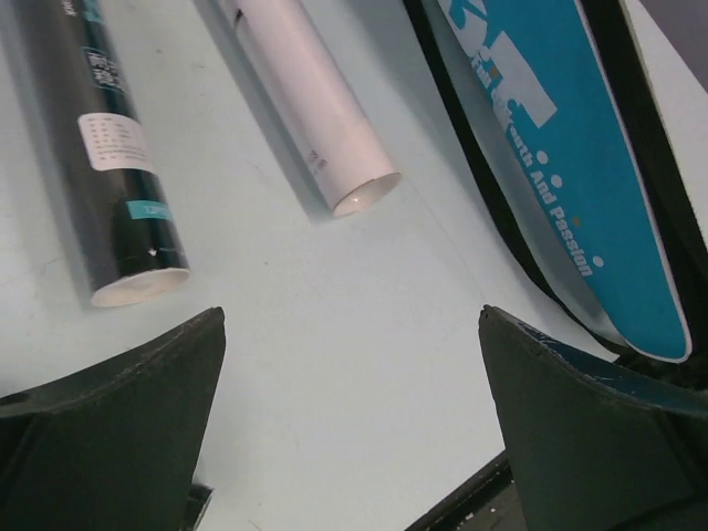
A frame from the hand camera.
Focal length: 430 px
[request] With the white tube seen at x=310, y=100 as reference, answer right or left: where is the black tube seen at x=94, y=156 in the image?
[reply] Left.
[request] Is a 20 centimeters forward movement of the gripper going to undershoot the black tube seen at x=94, y=156 with the fingertips?
[reply] No.
